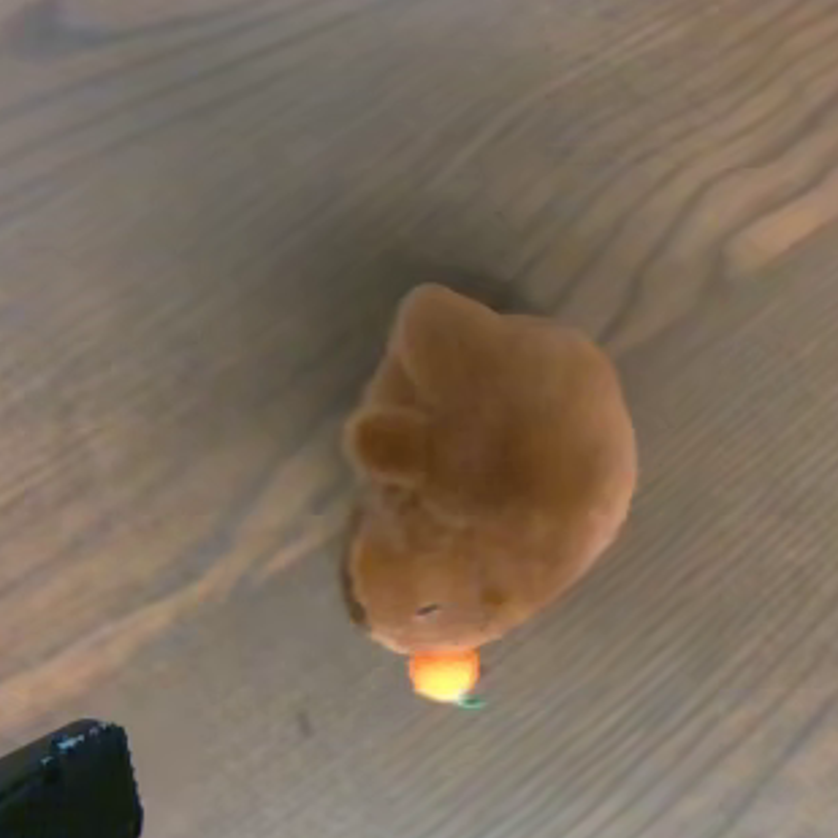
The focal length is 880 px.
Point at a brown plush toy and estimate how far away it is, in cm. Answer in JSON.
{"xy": [486, 427], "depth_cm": 26.1}
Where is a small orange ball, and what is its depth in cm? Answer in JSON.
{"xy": [446, 671], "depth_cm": 28.1}
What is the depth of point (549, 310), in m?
0.358
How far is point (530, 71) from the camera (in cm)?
39.3
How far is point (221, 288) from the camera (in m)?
0.356
